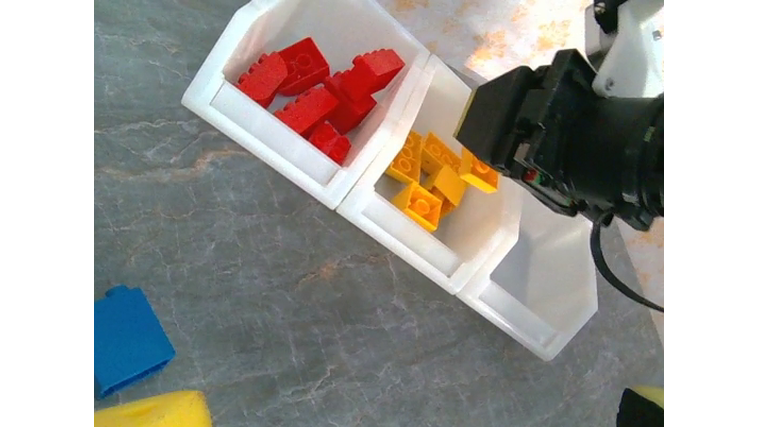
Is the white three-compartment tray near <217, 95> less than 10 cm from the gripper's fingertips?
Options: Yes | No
No
